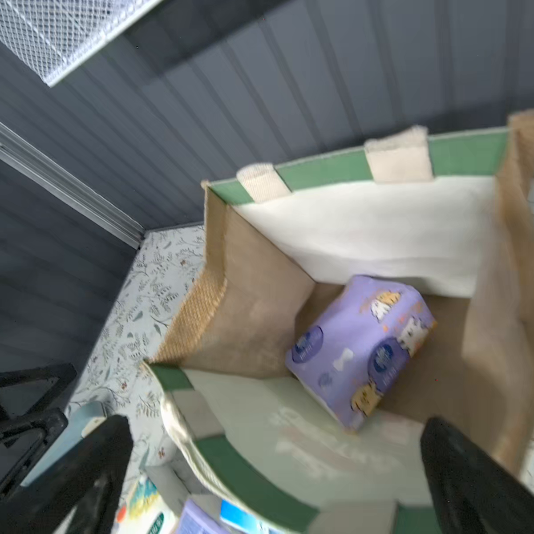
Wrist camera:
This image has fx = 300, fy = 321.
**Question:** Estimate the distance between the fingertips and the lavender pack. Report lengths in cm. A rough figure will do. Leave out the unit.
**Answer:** 20

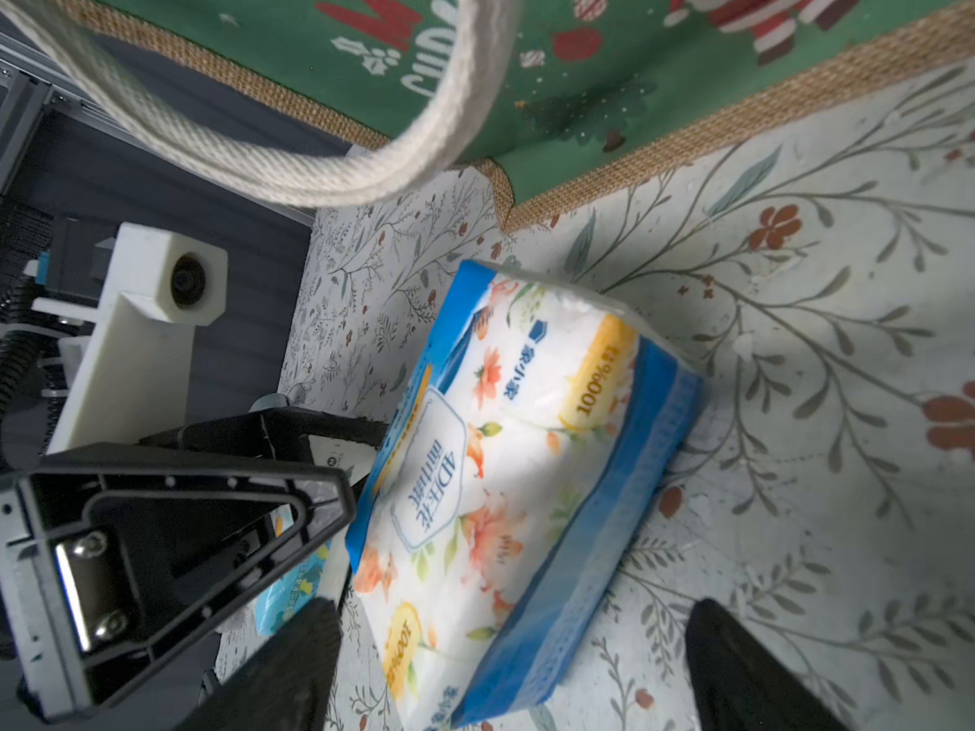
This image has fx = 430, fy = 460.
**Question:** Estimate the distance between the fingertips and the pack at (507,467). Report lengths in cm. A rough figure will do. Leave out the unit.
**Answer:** 4

